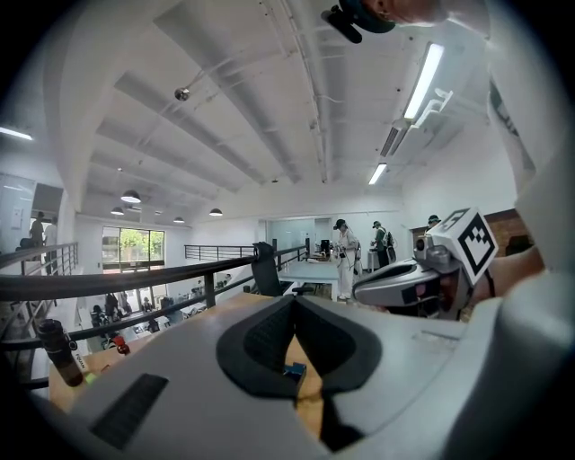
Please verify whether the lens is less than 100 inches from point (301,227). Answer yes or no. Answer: No.
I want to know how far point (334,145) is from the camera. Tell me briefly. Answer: Seen from the camera, point (334,145) lies at a depth of 3118 millimetres.
